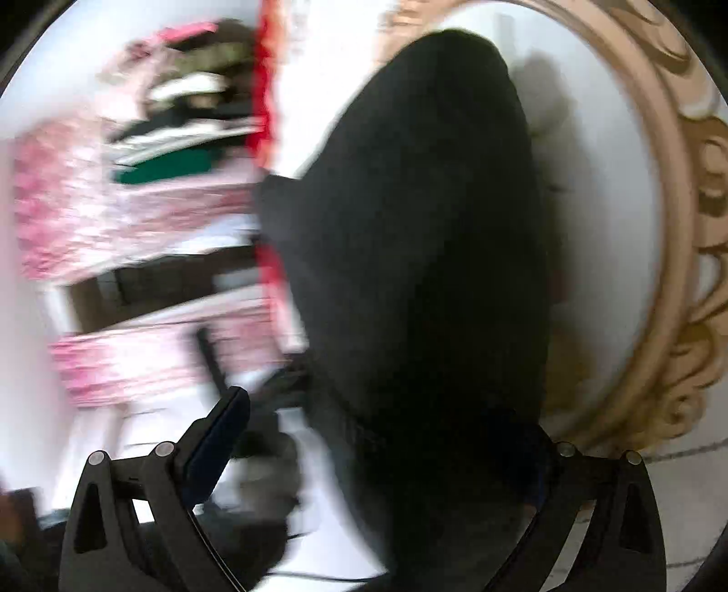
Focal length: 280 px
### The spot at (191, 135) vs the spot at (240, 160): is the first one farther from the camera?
No.

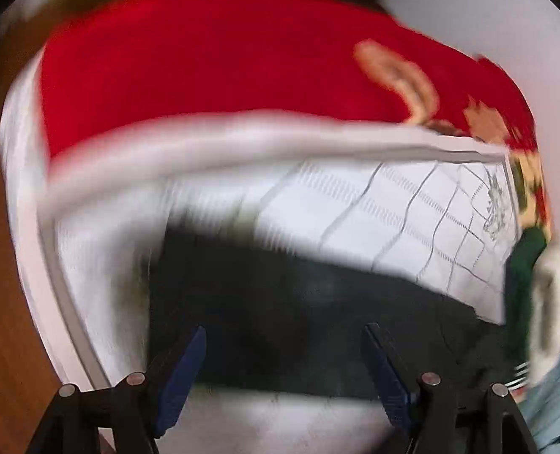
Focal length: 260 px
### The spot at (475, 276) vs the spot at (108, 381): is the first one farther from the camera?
Yes.

